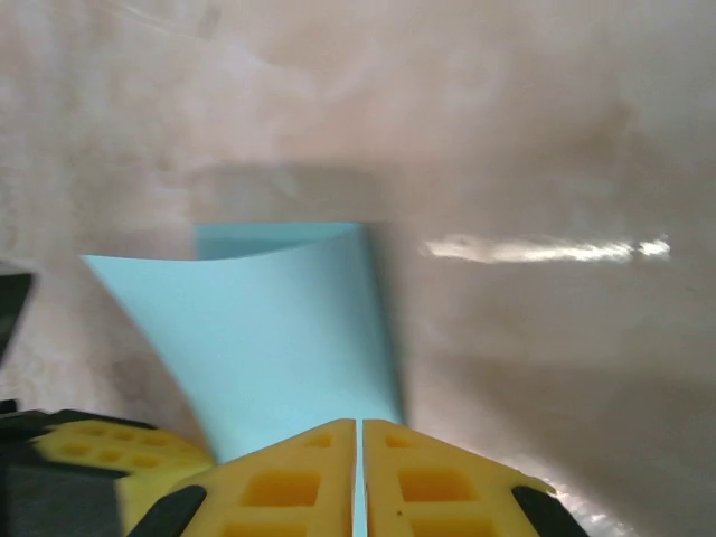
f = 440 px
[request] depth from camera for the surface at column 72, row 319
(1) 40.8 cm (2) 15.1 cm (3) 24.8 cm
[reply] (3)
[request] Checking: how far is the surface at column 102, row 34 from my camera right now?
(1) 9.7 cm (2) 36.7 cm (3) 5.0 cm (4) 18.8 cm
[reply] (4)
[request] Range to the surface at column 554, row 153?
(1) 15.1 cm (2) 26.9 cm (3) 8.5 cm
[reply] (3)
[request] How much distance separates the camera from the surface at column 10, row 138?
(1) 13.5 cm (2) 27.9 cm
[reply] (2)
